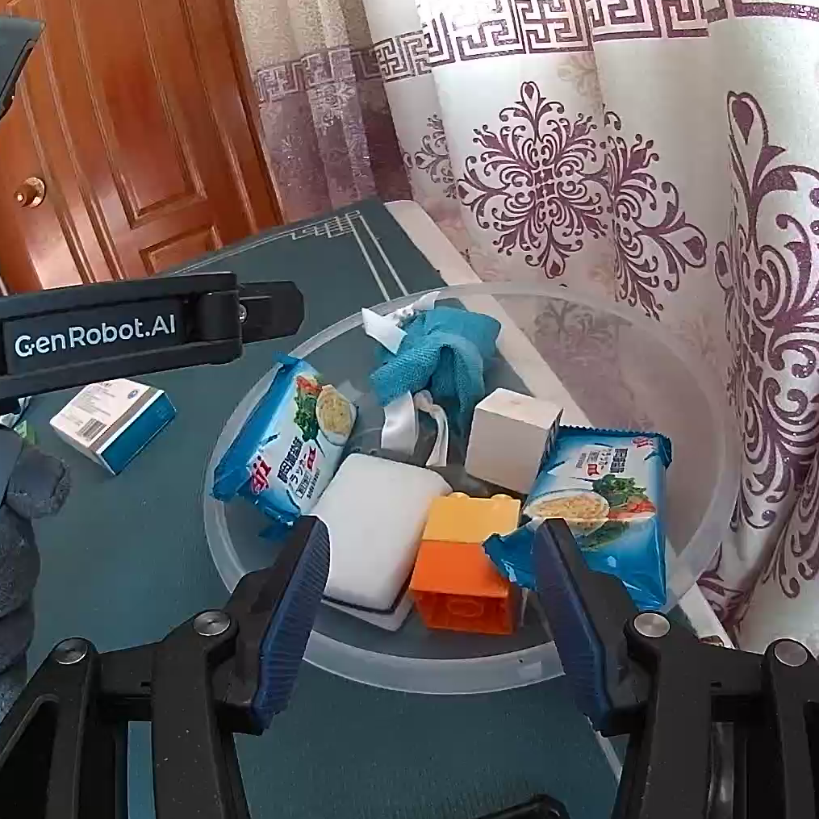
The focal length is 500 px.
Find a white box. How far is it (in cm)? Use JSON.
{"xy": [514, 428], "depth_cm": 18.5}
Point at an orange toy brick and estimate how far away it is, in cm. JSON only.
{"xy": [460, 591], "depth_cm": 14.3}
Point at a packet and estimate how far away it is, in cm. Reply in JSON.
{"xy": [286, 453], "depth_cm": 19.8}
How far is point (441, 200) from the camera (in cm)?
51.6
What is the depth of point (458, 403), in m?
0.203
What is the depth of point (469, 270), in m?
0.390
